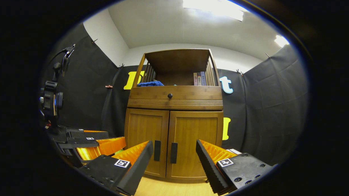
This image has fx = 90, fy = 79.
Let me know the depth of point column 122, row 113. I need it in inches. about 35.7 inches
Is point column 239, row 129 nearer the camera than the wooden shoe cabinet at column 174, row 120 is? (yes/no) no
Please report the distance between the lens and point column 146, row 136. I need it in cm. about 43.6 centimeters
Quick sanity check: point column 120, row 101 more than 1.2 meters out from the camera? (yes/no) no
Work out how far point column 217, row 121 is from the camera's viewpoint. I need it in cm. about 40.6 centimeters
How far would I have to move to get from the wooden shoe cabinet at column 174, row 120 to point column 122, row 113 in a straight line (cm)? about 76.2 centimeters
